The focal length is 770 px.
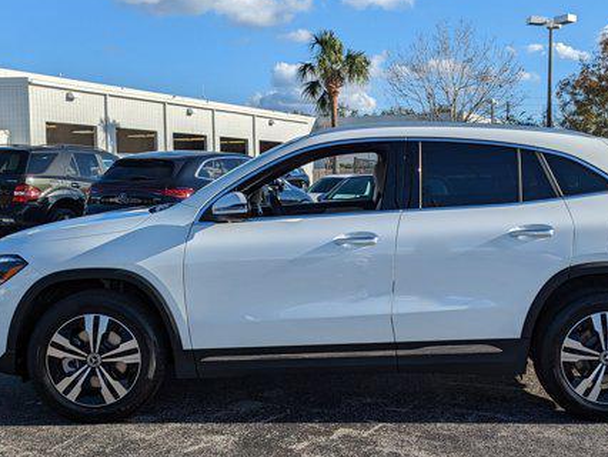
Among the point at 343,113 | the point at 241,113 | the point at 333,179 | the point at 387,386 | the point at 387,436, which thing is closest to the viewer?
the point at 387,436

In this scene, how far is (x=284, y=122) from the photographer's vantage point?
44.9 metres

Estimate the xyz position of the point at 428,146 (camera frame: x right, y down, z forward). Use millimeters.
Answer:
(751, -493, 4585)

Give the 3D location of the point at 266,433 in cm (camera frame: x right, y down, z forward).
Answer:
(-22, 118, 442)

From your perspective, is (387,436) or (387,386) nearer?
(387,436)

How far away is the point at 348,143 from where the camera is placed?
4633 millimetres

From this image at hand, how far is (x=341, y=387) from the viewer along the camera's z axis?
5238 mm

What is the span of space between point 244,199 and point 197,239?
0.36 metres

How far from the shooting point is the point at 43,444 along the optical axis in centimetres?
434

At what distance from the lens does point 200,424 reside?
4.59 m

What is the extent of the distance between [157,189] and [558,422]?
22.3ft

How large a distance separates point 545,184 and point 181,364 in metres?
2.38

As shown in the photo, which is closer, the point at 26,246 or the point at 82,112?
the point at 26,246

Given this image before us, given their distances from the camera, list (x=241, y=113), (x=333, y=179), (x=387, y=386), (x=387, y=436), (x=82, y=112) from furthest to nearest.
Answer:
(x=241, y=113) > (x=82, y=112) > (x=333, y=179) > (x=387, y=386) > (x=387, y=436)

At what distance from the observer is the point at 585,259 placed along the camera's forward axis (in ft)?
14.2

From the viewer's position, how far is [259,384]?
5.33 m

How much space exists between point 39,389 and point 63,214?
8.40 meters

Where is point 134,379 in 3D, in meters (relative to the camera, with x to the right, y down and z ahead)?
(-0.99, 0.88, 4.53)

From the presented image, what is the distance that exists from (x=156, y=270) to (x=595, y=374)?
2.62 meters

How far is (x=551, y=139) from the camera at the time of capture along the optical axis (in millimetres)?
4583

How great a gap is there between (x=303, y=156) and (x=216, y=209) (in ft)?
2.10

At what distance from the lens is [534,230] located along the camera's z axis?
4332 millimetres

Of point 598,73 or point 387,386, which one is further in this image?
point 598,73
